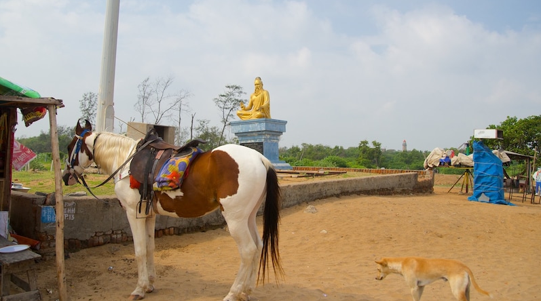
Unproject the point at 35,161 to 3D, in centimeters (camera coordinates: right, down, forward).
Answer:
(-1231, 55, 1972)

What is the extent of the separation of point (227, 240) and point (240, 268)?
10.2 ft

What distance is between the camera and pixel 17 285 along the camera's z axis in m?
4.29

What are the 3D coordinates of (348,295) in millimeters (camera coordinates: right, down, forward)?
(869, 1622, 4418)

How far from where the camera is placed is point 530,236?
8.07 meters

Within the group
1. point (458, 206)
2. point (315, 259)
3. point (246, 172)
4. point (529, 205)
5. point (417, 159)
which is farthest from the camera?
point (417, 159)

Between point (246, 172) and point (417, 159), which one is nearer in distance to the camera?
point (246, 172)

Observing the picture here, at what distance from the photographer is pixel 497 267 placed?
5786 mm

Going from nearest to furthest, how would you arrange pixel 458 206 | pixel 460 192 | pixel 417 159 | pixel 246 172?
pixel 246 172
pixel 458 206
pixel 460 192
pixel 417 159

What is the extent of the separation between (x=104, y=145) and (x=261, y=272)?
2.64 meters

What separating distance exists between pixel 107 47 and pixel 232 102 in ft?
56.9

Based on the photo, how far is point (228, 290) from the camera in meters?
4.54

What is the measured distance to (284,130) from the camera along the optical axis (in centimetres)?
1616

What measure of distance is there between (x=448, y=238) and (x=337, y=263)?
306 centimetres

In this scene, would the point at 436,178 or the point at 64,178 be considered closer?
the point at 64,178

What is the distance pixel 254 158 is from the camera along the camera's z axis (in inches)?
160

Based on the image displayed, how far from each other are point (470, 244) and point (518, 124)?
24450 mm

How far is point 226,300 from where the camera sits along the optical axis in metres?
3.96

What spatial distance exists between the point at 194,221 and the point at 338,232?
2801 mm

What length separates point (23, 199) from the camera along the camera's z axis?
5.78 metres

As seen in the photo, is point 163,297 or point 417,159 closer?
point 163,297

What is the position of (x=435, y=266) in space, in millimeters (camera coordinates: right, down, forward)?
(1500, 1054, 3622)

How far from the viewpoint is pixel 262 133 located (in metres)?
15.7
